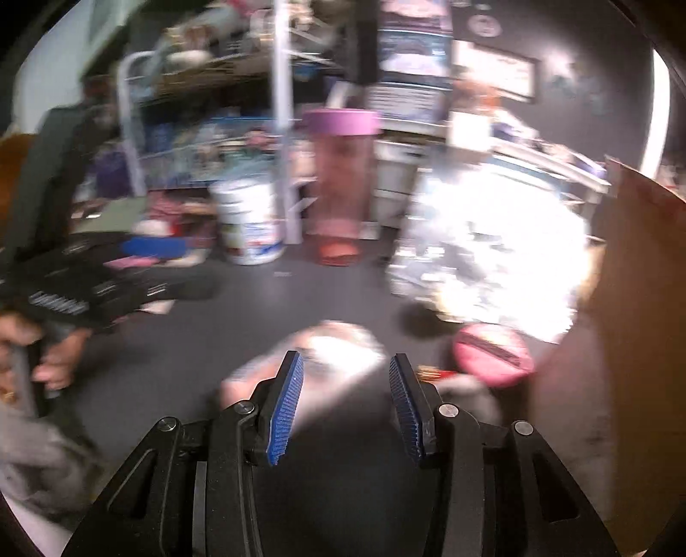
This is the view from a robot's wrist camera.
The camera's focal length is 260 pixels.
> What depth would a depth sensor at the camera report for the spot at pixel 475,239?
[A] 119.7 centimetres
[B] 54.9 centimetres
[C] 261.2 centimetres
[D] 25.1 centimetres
[D]
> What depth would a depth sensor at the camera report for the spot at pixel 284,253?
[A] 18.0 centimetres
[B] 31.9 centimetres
[B]
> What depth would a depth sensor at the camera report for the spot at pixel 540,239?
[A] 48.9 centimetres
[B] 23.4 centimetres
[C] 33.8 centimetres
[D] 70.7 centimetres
[B]
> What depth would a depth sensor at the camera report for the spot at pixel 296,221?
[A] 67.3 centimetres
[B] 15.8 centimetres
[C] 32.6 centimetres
[C]
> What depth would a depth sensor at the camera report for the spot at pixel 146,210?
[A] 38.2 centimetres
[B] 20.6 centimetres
[A]
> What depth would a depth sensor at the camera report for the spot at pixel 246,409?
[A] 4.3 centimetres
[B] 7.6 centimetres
[B]
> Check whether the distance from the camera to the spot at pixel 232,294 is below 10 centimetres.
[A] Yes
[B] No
[B]
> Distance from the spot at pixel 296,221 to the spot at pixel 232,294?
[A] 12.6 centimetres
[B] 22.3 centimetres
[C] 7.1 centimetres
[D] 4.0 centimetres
[A]
